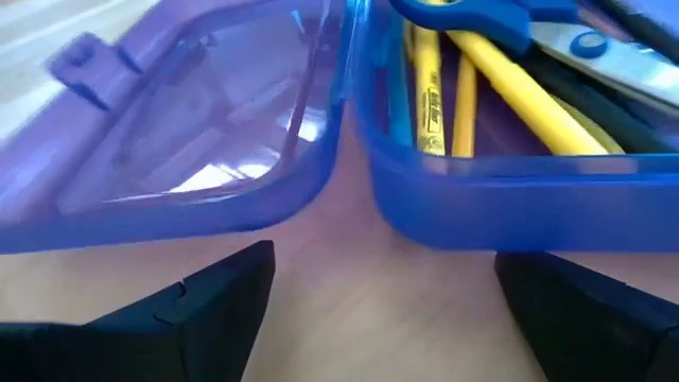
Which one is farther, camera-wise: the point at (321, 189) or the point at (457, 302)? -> The point at (321, 189).
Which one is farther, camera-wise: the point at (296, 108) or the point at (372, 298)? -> The point at (296, 108).
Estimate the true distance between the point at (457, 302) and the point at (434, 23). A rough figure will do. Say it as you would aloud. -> Four inches.
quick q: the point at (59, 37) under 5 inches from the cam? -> No.
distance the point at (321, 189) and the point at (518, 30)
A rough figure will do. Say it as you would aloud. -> Three inches.
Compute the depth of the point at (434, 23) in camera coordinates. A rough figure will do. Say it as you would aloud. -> Five inches.
